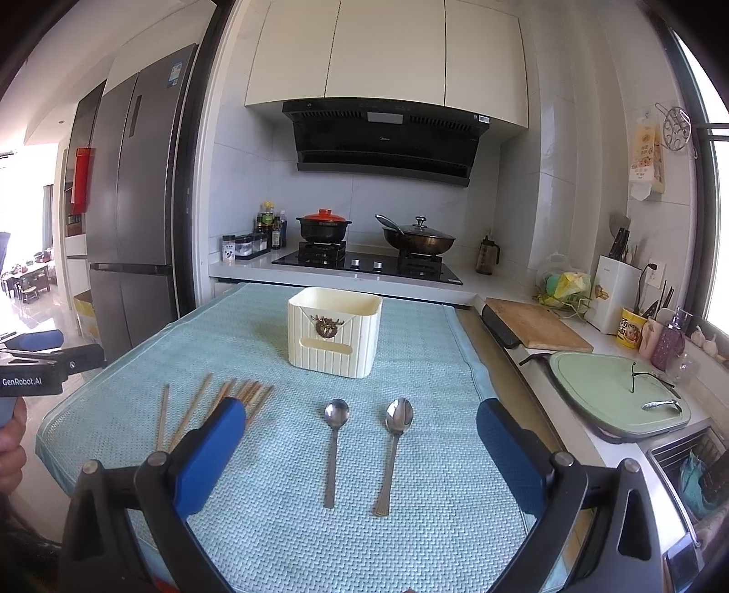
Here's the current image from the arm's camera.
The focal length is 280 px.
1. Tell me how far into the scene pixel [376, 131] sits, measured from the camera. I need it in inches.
Somewhere near 43.2 inches.
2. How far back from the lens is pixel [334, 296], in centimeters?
Approximately 58.5 centimeters.
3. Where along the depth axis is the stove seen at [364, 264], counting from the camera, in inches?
The depth is 44.7 inches.
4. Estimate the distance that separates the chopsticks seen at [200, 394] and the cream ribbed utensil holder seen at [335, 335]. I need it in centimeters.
It's about 25.6 centimeters.
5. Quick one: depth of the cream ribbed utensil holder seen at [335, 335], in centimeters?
I'd estimate 47.8 centimeters.
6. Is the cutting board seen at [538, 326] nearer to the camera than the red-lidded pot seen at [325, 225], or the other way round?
The cutting board is nearer.
